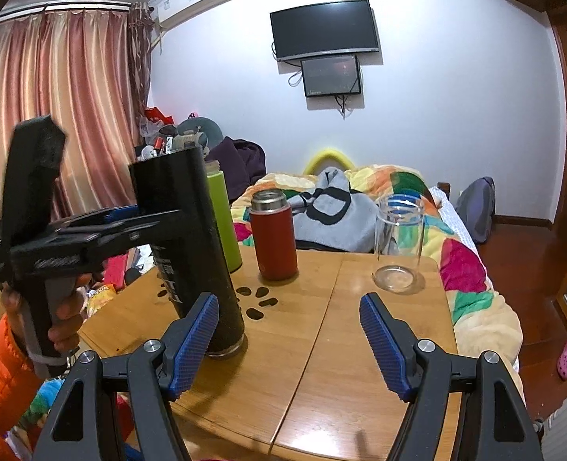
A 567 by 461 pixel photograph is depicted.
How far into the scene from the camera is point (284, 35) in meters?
1.333

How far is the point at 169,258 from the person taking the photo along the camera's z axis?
171 mm

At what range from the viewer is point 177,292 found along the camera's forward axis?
183 millimetres

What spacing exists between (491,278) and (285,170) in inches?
66.07

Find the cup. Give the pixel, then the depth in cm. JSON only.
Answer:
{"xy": [190, 250], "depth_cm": 17.3}

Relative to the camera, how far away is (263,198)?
319mm

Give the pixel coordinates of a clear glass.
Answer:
[399, 242]

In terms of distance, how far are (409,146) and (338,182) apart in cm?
118.7

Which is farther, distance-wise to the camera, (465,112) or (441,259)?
(465,112)

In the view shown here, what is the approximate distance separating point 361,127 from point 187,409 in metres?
1.776

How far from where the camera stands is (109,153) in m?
1.484

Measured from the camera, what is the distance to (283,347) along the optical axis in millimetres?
237

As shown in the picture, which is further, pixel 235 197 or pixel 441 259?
pixel 235 197

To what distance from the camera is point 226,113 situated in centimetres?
182.2

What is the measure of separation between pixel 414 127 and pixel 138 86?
7.691 ft

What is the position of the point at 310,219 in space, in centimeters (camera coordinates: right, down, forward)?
(6.6, -2.7, 58.4)

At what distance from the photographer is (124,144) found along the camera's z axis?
1635 mm

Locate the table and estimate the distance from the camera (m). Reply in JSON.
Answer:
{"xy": [332, 368], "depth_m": 0.203}

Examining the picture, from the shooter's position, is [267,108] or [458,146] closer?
[458,146]

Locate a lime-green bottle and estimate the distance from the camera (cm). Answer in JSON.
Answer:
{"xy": [223, 219], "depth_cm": 36.4}

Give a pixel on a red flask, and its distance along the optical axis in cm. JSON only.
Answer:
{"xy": [273, 236], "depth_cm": 32.9}

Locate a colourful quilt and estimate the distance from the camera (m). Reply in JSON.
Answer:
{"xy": [371, 187], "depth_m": 0.906}

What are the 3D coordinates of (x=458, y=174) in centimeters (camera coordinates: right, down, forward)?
(129.2, -42.7, 143.6)
